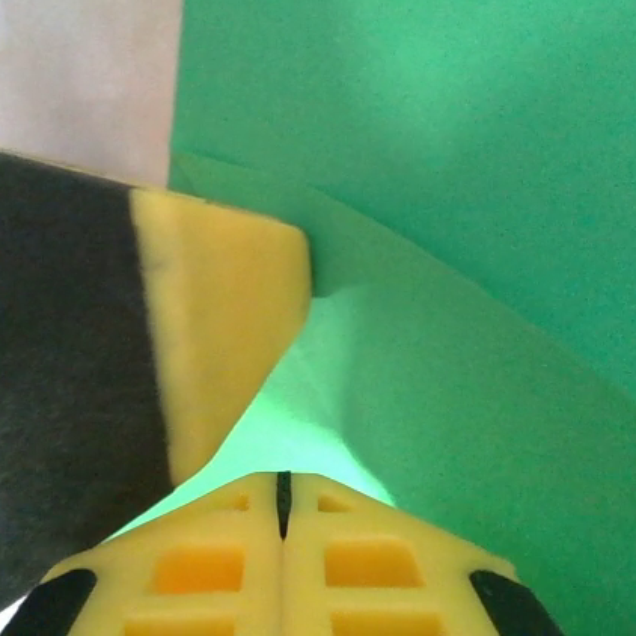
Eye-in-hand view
**Question:** From the wrist cam's point of view, where is the green paper at 528,89 relative to the gripper's aim, horizontally and vertically?
(A) 0.032 m to the left, then 0.061 m down
(B) 0.032 m to the left, then 0.061 m up
(C) 0.032 m to the right, then 0.061 m up
(D) 0.032 m to the right, then 0.061 m down
**Answer:** C

**Question:** Depth estimate for the green paper at 528,89, please.
(A) 0.077 m
(B) 0.049 m
**Answer:** A

